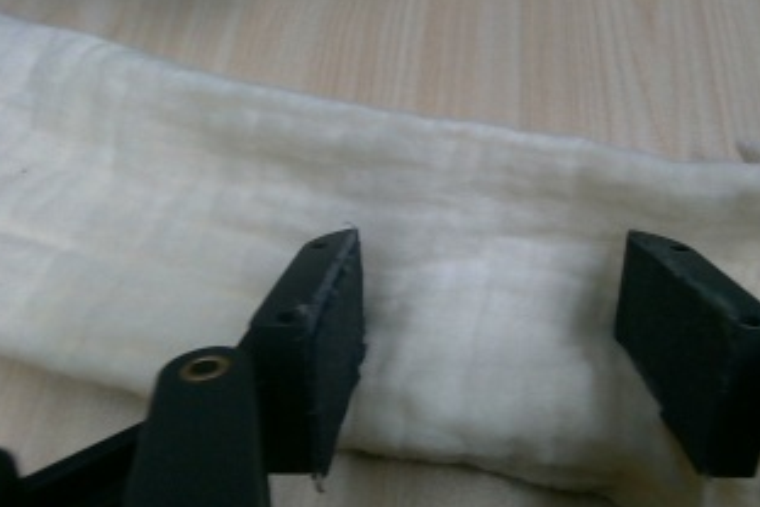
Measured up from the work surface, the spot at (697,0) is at 0 millimeters.
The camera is 107 millimeters above the work surface.
